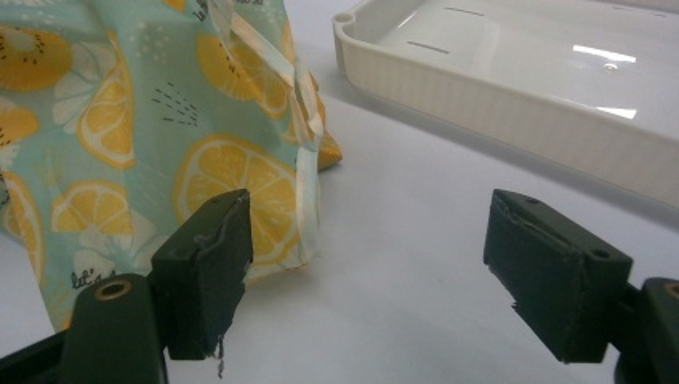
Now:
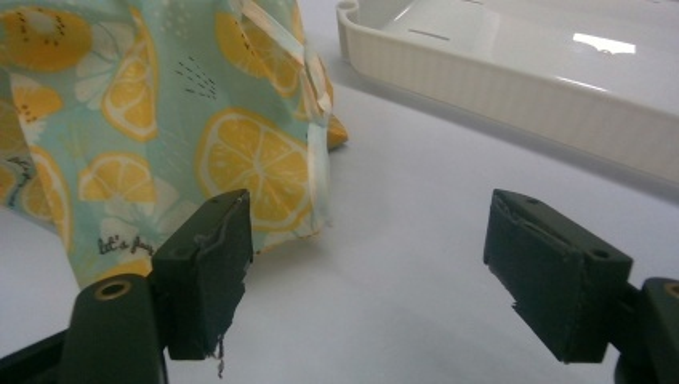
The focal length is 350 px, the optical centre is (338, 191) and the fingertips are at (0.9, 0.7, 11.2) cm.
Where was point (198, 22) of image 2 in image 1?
[178, 45]
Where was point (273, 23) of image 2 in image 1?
[262, 41]
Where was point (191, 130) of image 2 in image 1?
[169, 161]
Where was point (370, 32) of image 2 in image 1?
[366, 47]
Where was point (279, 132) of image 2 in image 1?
[267, 157]
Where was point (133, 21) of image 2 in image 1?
[111, 43]
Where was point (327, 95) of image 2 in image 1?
[319, 115]
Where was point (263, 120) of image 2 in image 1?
[249, 146]
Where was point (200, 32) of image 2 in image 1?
[181, 56]
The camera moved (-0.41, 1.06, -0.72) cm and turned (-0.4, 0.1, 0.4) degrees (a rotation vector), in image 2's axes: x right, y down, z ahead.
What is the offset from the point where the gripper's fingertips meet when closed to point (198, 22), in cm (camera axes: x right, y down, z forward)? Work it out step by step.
In image 1: (178, 45)
Lens distortion: small
Corrected for the turn = (178, 45) rotated by (0.4, -0.1, -0.4) degrees = (176, 43)
Shift in x = 176 - 198 = -22 px
Pixels from centre = 176 - 338 = -162 px
Depth = (focal length * move right - pixels from centre * move ahead) / shift = (350 * (-0.41) - (-162) * (-0.72)) / (-22) = (-143.5 - 116.64) / (-22) = -260.14 / (-22) = 11.8 cm
Right of the camera = (x - centre x) * depth / focal length = (198 - 338) * 11.8 / 350 = -4.7 cm
Down from the camera = (y - centre y) * depth / focal length = (22 - 191) * 11.8 / 350 = -5.7 cm
Offset = (right, down, depth) - fingertips = (-4.7, -5.7, 11.8) - (0.9, 0.7, 11.2) = (-5.6, -6.4, 0.6) cm
Between the fingers? no
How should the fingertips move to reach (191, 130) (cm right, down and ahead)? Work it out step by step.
In image 1: (169, 161)
Lens distortion: small
Corrected for the turn = (169, 161) rotated by (0.4, -0.1, -0.4) degrees = (168, 160)
Shift in y = 160 - 130 = 30 px
Pixels from centre = 160 - 191 = -31 px
Depth = (focal length * move down - pixels from centre * move ahead) / shift = (350 * 1.06 - (-31) * (-0.72)) / 30 = (371 - 22.32) / 30 = 348.68 / 30 = 11.6 cm
Right of the camera = (x - centre x) * depth / focal length = (191 - 338) * 11.6 / 350 = -4.9 cm
Down from the camera = (y - centre y) * depth / focal length = (130 - 191) * 11.6 / 350 = -2.0 cm
Offset = (right, down, depth) - fingertips = (-4.9, -2.0, 11.6) - (0.9, 0.7, 11.2) = (-5.8, -2.7, 0.4) cm
Between the fingers? no
